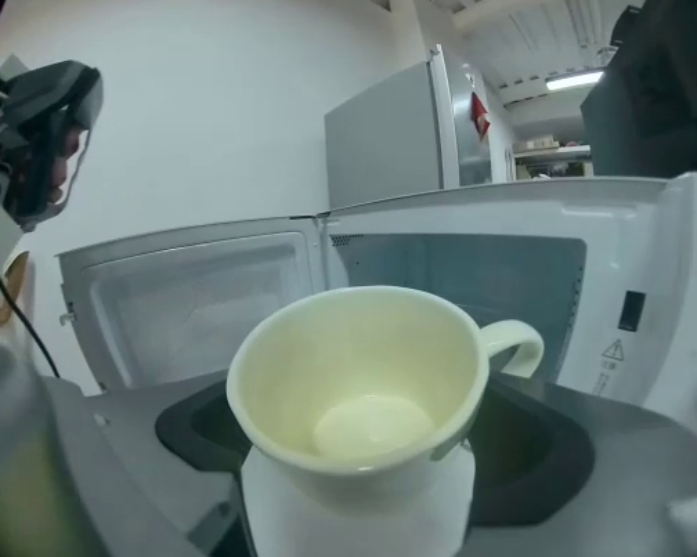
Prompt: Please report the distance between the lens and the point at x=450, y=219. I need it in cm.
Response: Approximately 14.5 cm.

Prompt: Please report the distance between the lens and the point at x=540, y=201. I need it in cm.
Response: Approximately 8.9 cm.

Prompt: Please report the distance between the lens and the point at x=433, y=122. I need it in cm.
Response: Approximately 45.5 cm.

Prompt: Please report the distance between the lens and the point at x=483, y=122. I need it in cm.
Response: Approximately 53.0 cm.

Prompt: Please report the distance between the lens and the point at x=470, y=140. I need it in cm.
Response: Approximately 49.6 cm.

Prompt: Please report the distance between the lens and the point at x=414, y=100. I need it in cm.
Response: Approximately 47.4 cm.

